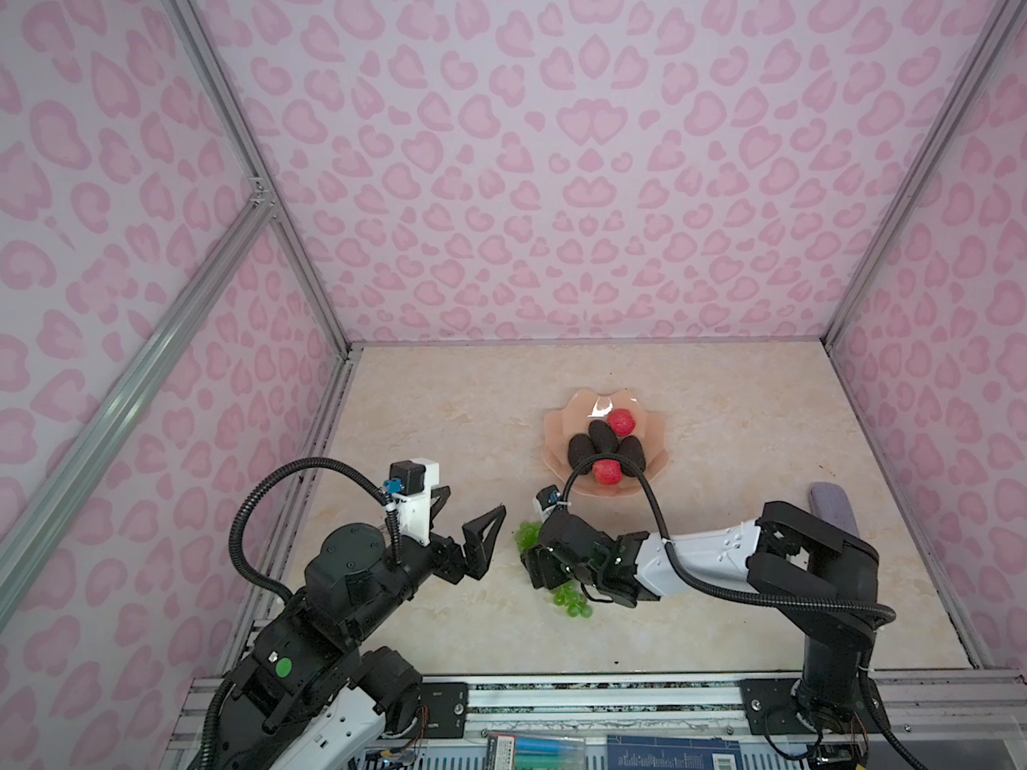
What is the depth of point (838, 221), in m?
1.026
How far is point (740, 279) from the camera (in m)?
1.137
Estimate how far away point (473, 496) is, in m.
0.974
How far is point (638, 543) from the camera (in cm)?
66.3
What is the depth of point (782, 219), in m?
1.026
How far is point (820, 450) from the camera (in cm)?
104.4
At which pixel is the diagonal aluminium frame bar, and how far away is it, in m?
(256, 203), 0.921 m
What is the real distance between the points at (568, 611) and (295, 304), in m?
0.828
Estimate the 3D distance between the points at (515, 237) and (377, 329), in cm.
43.1
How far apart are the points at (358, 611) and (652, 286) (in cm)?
88.4
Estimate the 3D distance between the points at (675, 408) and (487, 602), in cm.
55.1
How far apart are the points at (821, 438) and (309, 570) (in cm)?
97.6
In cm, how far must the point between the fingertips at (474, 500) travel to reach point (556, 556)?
14.1
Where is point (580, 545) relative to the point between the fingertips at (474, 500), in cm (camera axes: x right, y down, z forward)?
13.8, 6.3, 1.3
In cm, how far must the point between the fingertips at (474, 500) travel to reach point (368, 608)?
18.9
